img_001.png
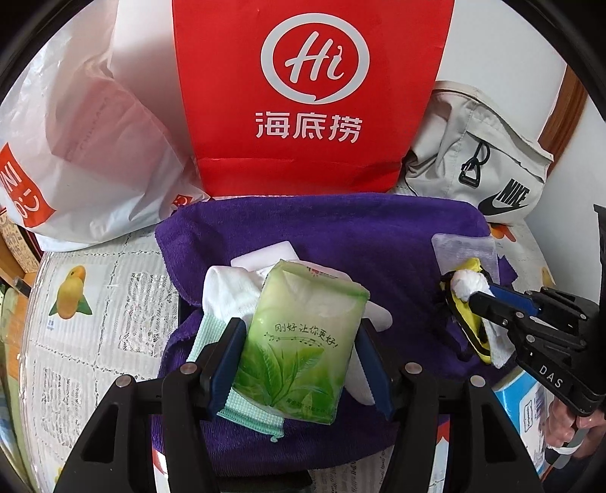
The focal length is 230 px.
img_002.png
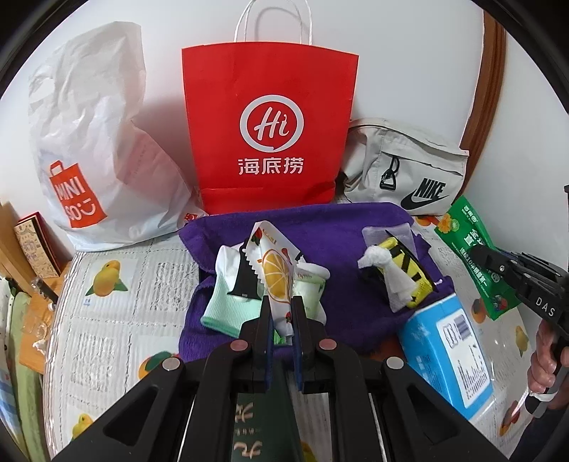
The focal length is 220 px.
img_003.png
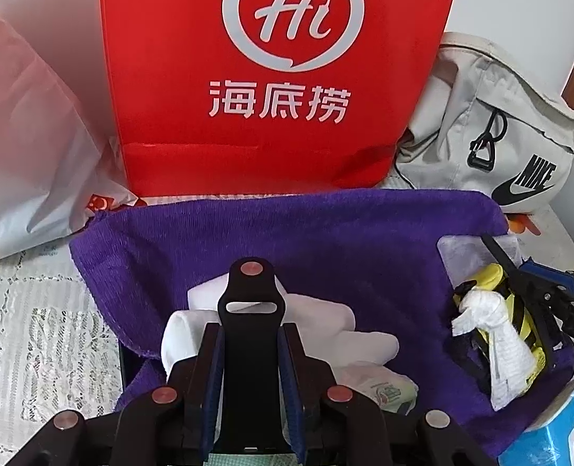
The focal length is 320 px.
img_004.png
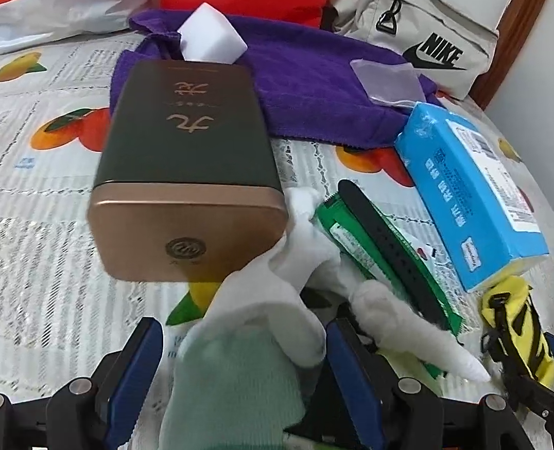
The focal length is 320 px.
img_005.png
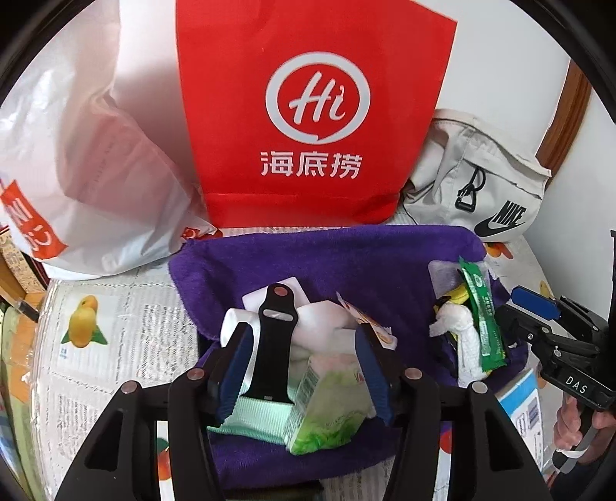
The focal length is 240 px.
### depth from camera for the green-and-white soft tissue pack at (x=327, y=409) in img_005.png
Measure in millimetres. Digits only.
119

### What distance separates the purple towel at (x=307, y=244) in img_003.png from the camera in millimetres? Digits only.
238

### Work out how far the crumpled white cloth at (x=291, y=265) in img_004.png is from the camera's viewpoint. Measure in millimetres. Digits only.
132

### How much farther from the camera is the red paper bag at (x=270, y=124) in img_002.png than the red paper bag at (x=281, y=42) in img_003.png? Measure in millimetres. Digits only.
86

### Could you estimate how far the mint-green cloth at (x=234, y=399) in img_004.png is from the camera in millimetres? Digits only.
105

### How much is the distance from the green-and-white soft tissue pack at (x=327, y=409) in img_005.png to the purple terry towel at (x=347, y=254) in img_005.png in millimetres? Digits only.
167

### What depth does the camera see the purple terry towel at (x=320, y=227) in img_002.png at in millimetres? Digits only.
346

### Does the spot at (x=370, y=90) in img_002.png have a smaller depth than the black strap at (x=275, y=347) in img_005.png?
no

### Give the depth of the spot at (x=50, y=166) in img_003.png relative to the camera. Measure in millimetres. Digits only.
164

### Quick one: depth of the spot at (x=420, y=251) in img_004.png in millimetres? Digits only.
216

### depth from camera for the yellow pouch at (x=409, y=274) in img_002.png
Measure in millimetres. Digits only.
268

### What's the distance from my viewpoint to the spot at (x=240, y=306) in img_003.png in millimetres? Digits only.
131

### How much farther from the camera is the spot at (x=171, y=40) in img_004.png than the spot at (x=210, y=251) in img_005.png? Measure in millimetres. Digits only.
35

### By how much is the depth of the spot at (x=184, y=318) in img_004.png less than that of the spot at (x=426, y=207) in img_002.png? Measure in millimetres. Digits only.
240

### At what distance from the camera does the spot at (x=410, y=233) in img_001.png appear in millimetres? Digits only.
239

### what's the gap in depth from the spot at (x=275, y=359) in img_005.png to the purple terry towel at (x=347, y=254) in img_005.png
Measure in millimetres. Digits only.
112

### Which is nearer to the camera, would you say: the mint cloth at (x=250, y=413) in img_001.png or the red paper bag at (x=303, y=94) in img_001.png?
mint cloth

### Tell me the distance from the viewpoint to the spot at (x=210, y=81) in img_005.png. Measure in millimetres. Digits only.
130

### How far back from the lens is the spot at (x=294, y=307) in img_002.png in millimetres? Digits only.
110

